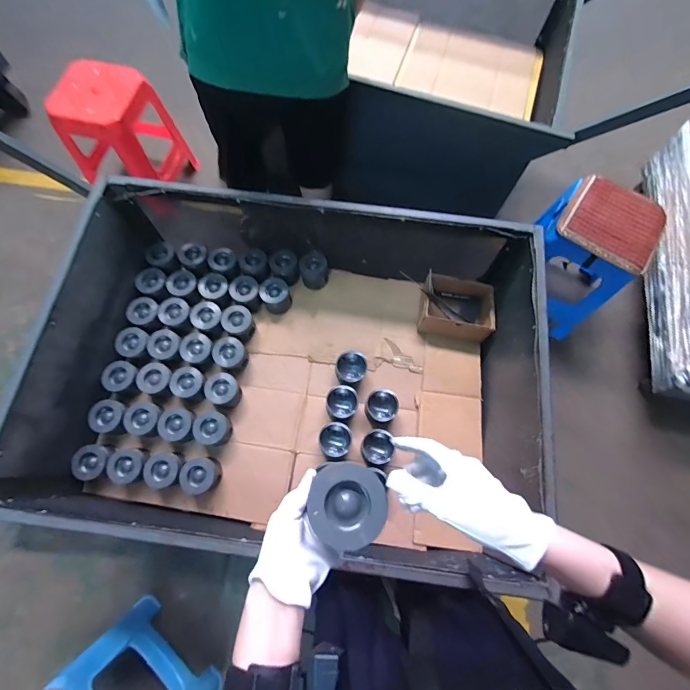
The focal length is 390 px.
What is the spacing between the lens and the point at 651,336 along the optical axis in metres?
1.356

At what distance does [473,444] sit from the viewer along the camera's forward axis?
3.411 feet

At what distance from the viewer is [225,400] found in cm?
101.2

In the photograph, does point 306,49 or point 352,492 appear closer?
point 352,492

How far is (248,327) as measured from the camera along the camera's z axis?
1087mm

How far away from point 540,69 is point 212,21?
1.183 meters

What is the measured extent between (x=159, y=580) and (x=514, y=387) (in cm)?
120.4

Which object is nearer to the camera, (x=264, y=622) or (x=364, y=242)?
(x=264, y=622)

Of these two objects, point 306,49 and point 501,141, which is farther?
point 501,141

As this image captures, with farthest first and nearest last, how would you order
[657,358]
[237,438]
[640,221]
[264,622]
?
[657,358], [640,221], [237,438], [264,622]

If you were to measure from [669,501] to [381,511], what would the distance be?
4.762 feet

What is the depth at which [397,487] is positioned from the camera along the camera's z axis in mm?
396

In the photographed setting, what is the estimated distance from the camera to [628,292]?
1.413 meters

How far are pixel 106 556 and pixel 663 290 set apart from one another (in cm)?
211.9

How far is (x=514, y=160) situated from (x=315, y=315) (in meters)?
0.734

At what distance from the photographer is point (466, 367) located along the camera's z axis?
3.604 ft

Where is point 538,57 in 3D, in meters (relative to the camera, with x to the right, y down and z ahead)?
(0.680, -1.013, 1.350)

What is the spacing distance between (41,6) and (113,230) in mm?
1420

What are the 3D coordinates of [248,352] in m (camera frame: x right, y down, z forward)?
(-0.283, 0.020, 1.122)

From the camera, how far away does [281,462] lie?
1028mm

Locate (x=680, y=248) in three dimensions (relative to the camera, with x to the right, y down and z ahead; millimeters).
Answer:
(1141, -331, 1328)

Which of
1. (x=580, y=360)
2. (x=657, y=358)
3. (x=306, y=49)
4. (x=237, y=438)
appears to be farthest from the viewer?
(x=580, y=360)

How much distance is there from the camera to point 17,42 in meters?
1.597
